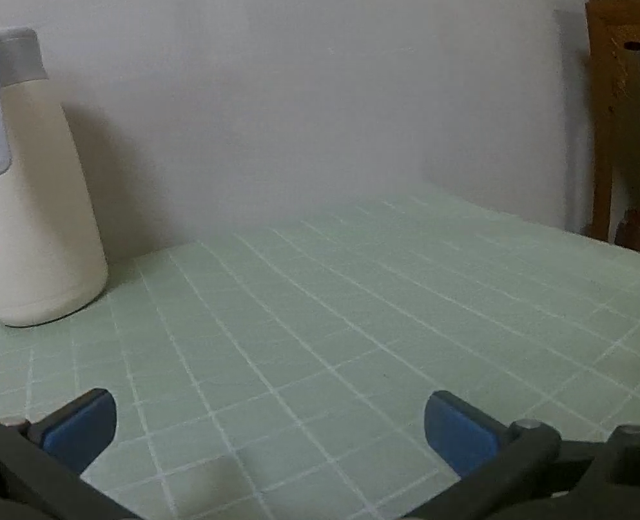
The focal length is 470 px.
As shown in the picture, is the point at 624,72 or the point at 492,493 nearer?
the point at 492,493

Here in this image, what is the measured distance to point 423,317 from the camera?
0.32 m

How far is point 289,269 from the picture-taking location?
1.405 feet

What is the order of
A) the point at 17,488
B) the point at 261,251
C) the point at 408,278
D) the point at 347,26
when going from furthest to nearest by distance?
the point at 347,26 → the point at 261,251 → the point at 408,278 → the point at 17,488

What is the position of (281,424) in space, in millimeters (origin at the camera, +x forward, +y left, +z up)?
(233, 18, -84)

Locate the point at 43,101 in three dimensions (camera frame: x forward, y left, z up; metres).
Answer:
(0.345, 0.233, 0.140)

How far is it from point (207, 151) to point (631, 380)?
0.47m

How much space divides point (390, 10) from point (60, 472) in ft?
2.17

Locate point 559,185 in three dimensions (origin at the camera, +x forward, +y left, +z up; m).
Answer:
(0.835, -0.464, 0.145)

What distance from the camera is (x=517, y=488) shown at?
6.9cm

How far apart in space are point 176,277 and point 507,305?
0.971 feet

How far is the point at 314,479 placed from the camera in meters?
0.20

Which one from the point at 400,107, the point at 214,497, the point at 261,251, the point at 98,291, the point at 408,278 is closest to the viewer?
the point at 214,497

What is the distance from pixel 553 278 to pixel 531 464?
308 millimetres

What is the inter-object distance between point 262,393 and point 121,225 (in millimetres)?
333

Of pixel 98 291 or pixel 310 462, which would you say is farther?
pixel 98 291

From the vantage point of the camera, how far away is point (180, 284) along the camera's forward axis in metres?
0.42

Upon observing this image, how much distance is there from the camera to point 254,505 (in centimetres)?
18.3

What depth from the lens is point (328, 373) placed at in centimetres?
27.2

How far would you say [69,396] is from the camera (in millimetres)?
269

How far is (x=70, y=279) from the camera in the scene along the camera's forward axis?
380 millimetres

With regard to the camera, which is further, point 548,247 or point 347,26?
point 347,26

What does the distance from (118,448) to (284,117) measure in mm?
442
